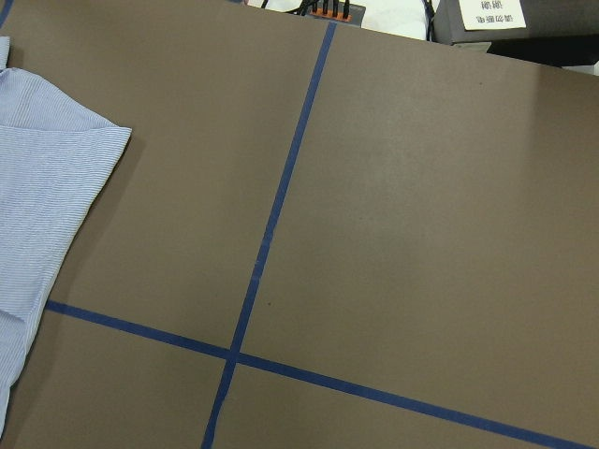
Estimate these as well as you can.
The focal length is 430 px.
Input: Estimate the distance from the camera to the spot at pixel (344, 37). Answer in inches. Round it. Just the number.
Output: 20
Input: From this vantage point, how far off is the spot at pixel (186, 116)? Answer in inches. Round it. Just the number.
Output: 19
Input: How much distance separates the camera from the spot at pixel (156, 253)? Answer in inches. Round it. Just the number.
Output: 18
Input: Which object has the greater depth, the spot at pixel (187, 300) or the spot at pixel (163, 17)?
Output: spot at pixel (163, 17)
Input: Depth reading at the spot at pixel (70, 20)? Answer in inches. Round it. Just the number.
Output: 21
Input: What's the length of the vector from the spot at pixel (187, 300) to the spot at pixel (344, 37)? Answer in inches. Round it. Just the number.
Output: 14
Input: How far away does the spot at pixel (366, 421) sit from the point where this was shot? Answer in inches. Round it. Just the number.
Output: 16
